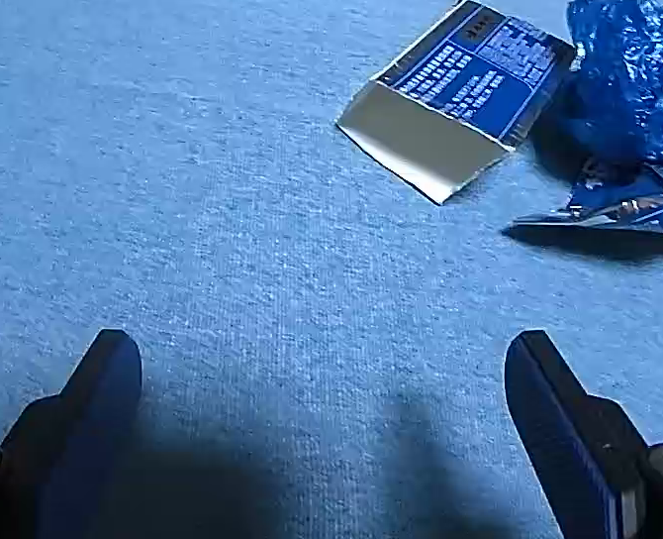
Q: Need the farther of point 653,388 and point 560,456 from the camera.
A: Point 653,388.
Q: I need to know: is point 461,316 over 0.4m from the camera?
A: No.
Q: Tell me whether point 99,27 is closer to the camera than point 157,379.
A: No.
Q: Which of point 321,20 and point 308,501 is at the front, depth-wise?
A: Point 308,501.
Q: Please determine how far apart point 308,501 and point 321,20 are. (in meters) No need to be exact.
A: Approximately 0.23m.
